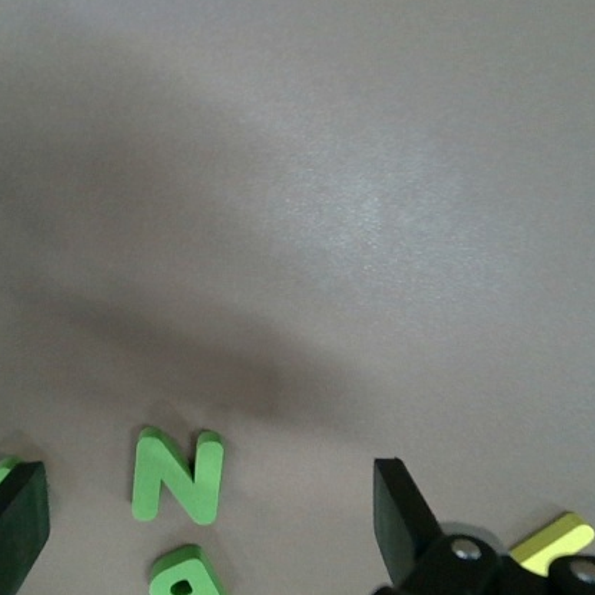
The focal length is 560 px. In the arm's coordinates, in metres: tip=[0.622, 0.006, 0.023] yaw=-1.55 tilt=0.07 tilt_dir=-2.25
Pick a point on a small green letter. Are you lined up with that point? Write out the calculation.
Small green letter: at (161, 465)
Spot straight below the gripper: (211, 430)
Error right in the image ~ -0.017 m
Error up in the image ~ -0.011 m
Image right, in the arm's axes = (cos(yaw), sin(yaw)) = (cos(-1.55), sin(-1.55)) = (0.021, -1.000)
Image up, in the arm's axes = (-sin(yaw), cos(yaw)) = (1.000, 0.021)
Move = error right * image right + error up * image up = -0.017 * (0.021, -1.000) + (-0.011) * (1.000, 0.021) = (-0.011, 0.017) m
New position = tip + move = (0.622, 0.006) + (-0.011, 0.017) = (0.611, 0.023) m
Distance to move = sqrt((-0.011)**2 + 0.017**2) = 0.02025 m
Lined up (within 0.02 m)? 0.02025 >= 0.02, so no
